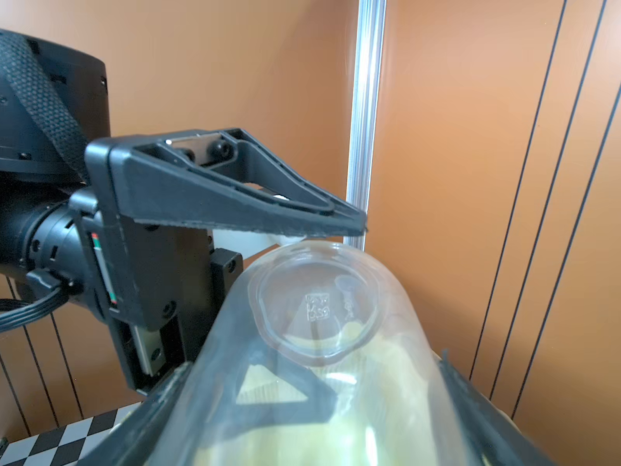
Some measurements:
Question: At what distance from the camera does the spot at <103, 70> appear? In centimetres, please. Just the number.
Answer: 14.1

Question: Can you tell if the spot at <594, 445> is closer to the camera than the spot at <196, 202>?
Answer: no

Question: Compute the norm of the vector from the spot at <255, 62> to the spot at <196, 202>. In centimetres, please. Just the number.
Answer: 50.9

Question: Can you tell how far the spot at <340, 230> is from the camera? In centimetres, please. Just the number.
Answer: 9.4

